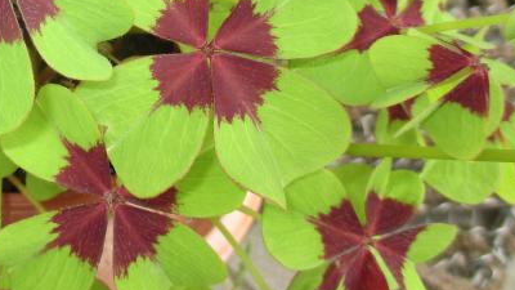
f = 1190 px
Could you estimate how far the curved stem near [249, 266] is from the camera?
The camera is 12.5 inches from the curved stem near [249, 266].

